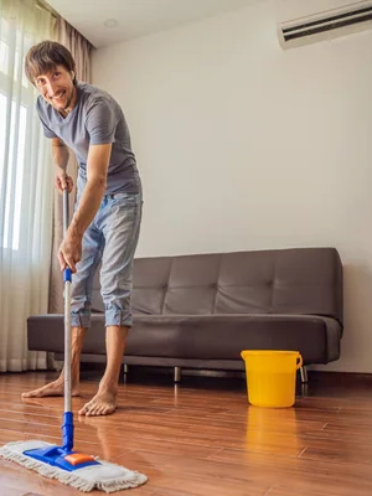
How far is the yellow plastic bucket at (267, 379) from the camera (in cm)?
183.9
